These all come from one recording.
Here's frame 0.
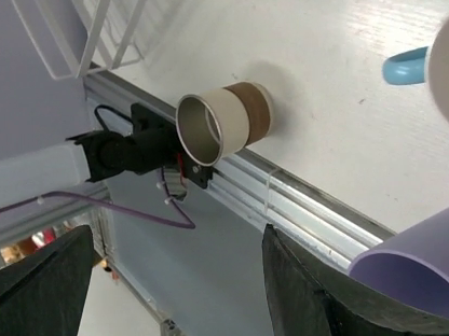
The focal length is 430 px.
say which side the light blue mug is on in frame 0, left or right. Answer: Right.
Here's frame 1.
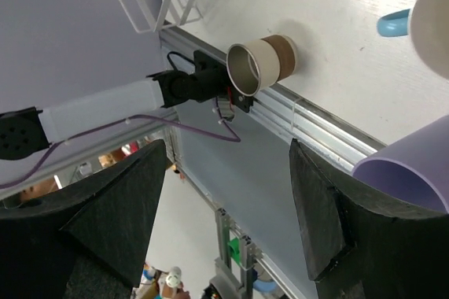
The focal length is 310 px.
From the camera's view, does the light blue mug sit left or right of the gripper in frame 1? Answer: Right.
